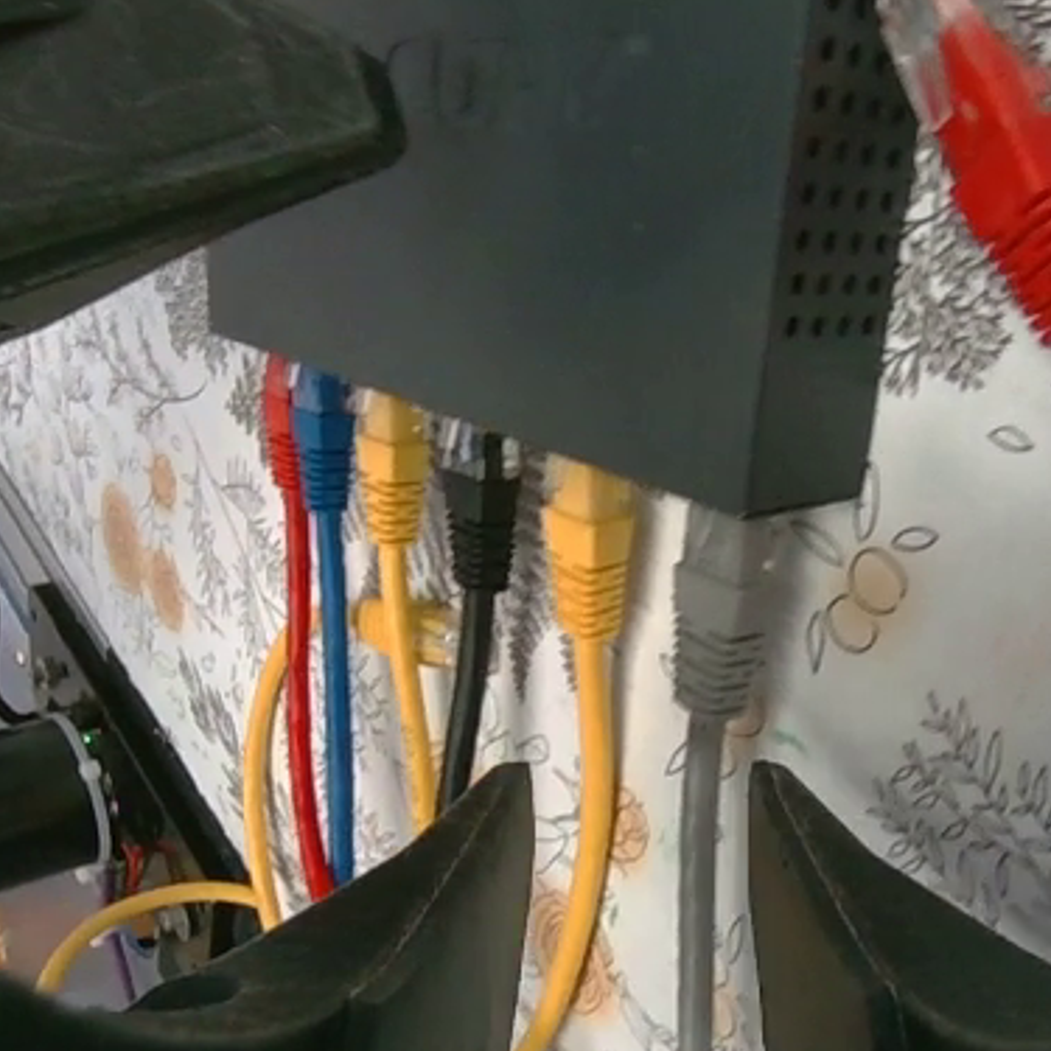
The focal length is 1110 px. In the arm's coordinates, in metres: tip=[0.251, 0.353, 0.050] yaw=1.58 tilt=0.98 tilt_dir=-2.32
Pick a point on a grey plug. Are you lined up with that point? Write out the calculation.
Grey plug: at (718, 620)
Going straight down, the gripper lands at: (801, 731)
Offset right in the picture ≈ -0.002 m
Offset up in the picture ≈ 0.020 m
Picture right, in the arm's axes = (cos(yaw), sin(yaw)) = (cos(1.58), sin(1.58)) = (-0.009, 1.000)
Picture up, in the arm's axes = (-sin(yaw), cos(yaw)) = (-1.000, -0.009)
Move = offset right * picture right + offset up * picture up = -0.002 * (-0.009, 1.000) + 0.020 * (-1.000, -0.009) = (-0.020, -0.002) m
Goal = tip + move = (0.251, 0.353) + (-0.020, -0.002) = (0.231, 0.351) m
Distance to move = sqrt((-0.020)^2 + (-0.002)^2) = 0.02010 m
Lined up (within 0.02 m)? 0.02010 >= 0.02, so no
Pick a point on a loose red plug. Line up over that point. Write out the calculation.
Loose red plug: at (985, 102)
Going straight down, the gripper lands at: (801, 731)
Offset right in the picture ≈ 0.035 m
Offset up in the picture ≈ 0.083 m
Picture right, in the arm's axes = (cos(yaw), sin(yaw)) = (cos(1.58), sin(1.58)) = (-0.009, 1.000)
Picture up, in the arm's axes = (-sin(yaw), cos(yaw)) = (-1.000, -0.009)
Move = offset right * picture right + offset up * picture up = 0.035 * (-0.009, 1.000) + 0.083 * (-1.000, -0.009) = (-0.083, 0.034) m
Goal = tip + move = (0.251, 0.353) + (-0.083, 0.034) = (0.168, 0.387) m
Distance to move = sqrt((-0.083)^2 + 0.034^2) = 0.090 m
Lined up before the move (within 0.02 m)? 0.090 >= 0.02, so no
